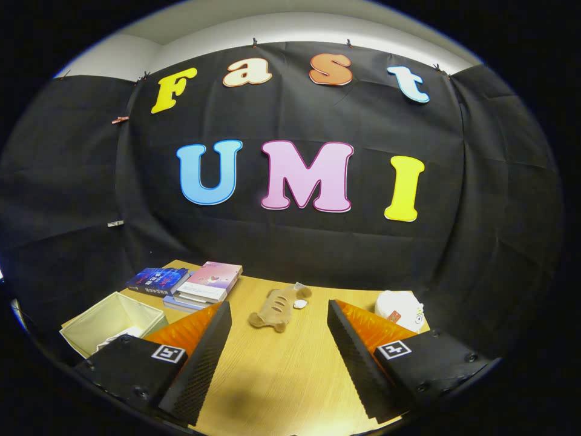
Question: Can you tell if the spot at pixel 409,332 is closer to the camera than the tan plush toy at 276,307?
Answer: yes

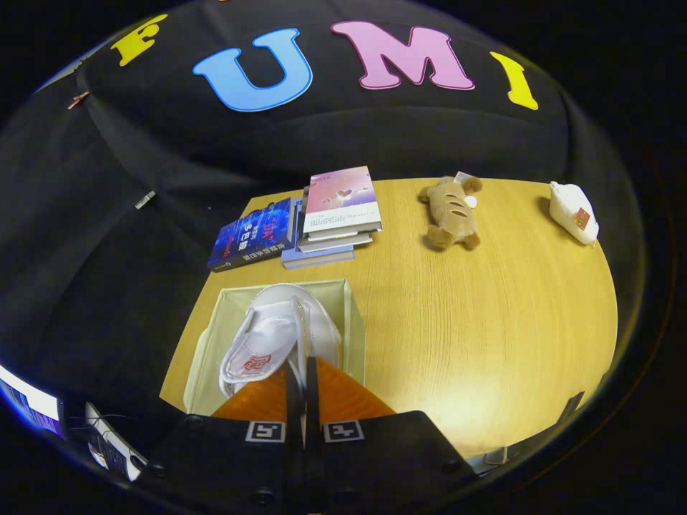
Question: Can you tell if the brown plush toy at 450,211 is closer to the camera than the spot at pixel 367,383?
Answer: no

